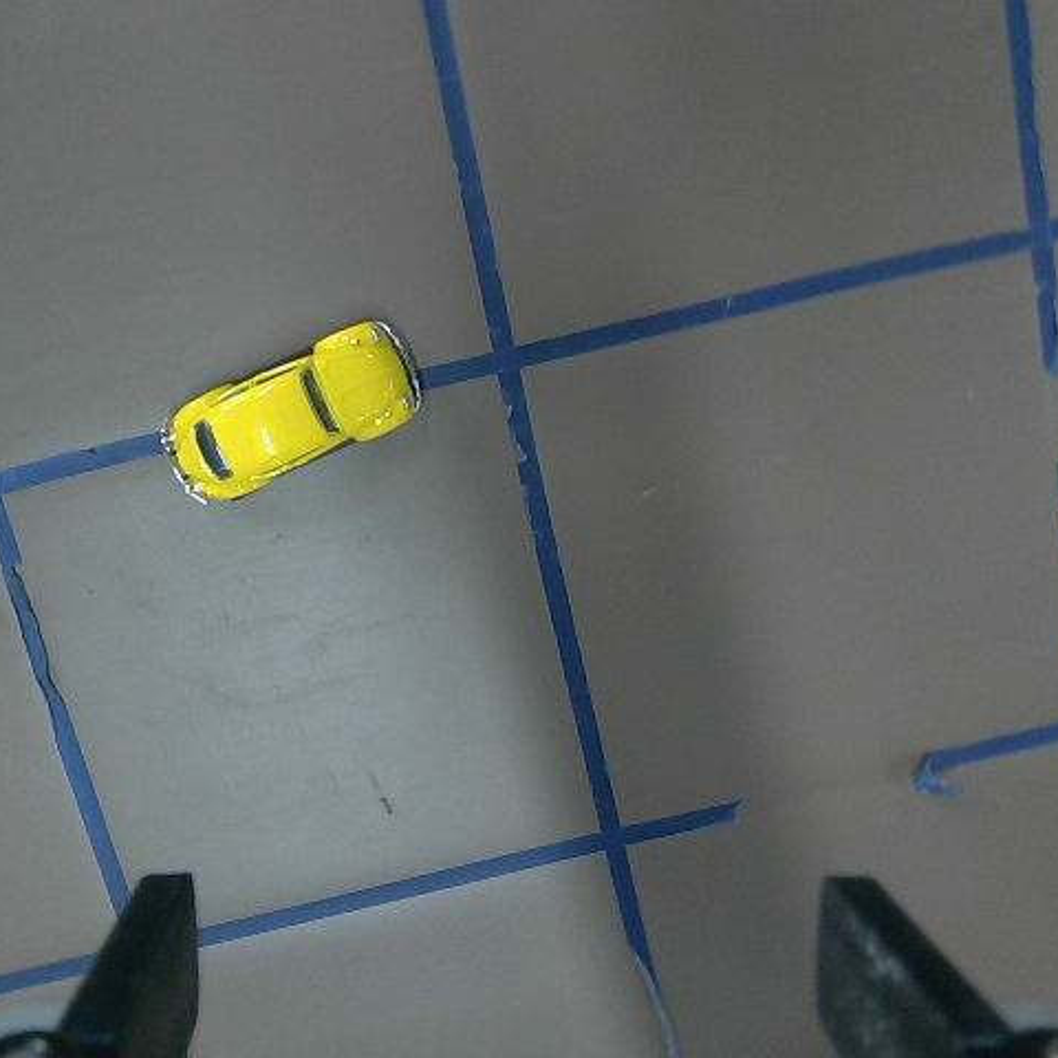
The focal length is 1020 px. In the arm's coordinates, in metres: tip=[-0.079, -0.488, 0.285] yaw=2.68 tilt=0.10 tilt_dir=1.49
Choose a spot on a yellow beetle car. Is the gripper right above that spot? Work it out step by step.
Yellow beetle car: at (349, 391)
Spot straight below the gripper: (425, 538)
Error right in the picture ≈ -0.030 m
Error up in the picture ≈ 0.064 m
Picture right, in the arm's axes = (cos(yaw), sin(yaw)) = (cos(2.68), sin(2.68)) = (-0.895, 0.445)
Picture up, in the arm's axes = (-sin(yaw), cos(yaw)) = (-0.445, -0.895)
Move = error right × picture right + error up × picture up = -0.030 × (-0.895, 0.445) + 0.064 × (-0.445, -0.895) = (-0.002, -0.071) m
Target = tip + move = (-0.079, -0.488) + (-0.002, -0.071) = (-0.081, -0.559) m
Distance to move = √((-0.002)² + (-0.071)²) = 0.071 m
Lined up (within 0.02 m)? 0.071 ≥ 0.02, so no
